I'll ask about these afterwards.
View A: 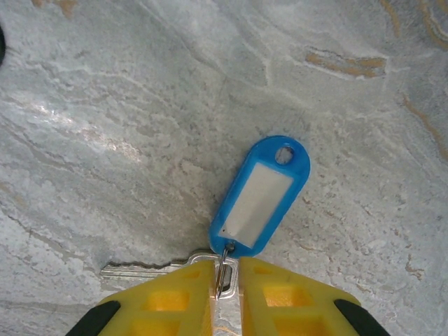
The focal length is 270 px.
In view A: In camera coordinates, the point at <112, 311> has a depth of 61 mm.
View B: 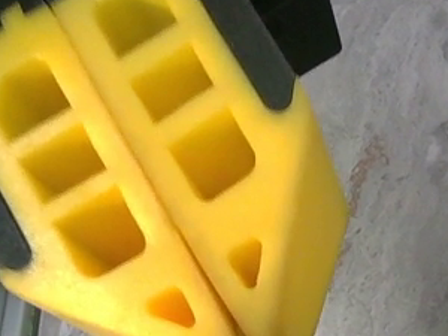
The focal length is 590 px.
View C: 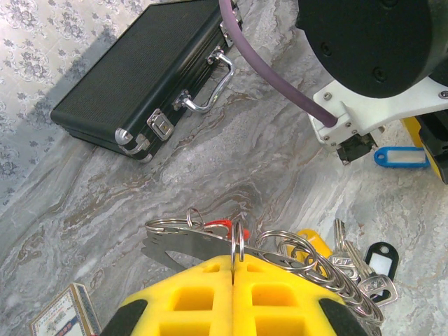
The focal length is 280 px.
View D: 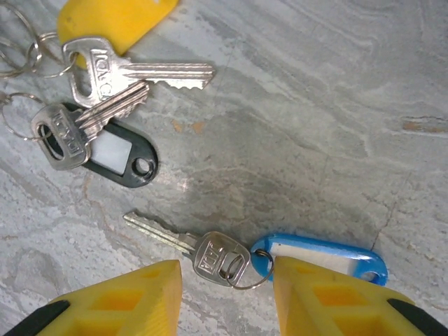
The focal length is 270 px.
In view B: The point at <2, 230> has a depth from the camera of 87 mm.
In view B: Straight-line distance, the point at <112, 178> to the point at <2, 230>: 18 mm.
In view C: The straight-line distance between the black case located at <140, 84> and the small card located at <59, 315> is 290 mm.
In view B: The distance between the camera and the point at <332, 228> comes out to 88 mm.
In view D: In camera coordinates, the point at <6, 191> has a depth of 123 mm.
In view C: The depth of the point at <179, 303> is 72 mm.
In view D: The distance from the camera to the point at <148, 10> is 84 mm.
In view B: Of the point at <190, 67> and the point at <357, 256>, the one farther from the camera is the point at <357, 256>.
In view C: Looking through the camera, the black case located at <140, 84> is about 378 mm away.
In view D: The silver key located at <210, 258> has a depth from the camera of 110 mm.
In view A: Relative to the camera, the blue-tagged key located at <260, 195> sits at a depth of 94 mm.
